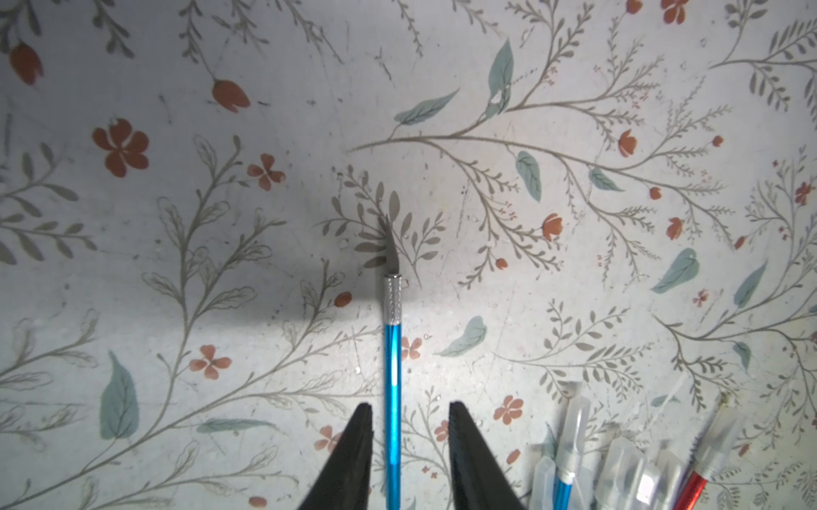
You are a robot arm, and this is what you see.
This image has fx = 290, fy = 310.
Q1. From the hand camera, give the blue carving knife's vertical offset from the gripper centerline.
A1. 1.2 cm up

